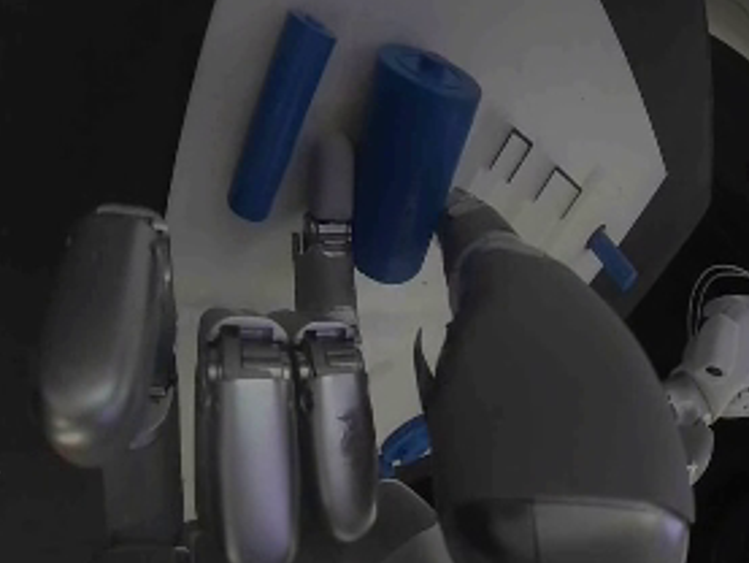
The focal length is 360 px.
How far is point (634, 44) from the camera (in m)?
0.166
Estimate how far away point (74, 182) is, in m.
0.086
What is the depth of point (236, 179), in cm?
10.0
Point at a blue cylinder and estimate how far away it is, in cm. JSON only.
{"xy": [423, 112], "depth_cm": 9.6}
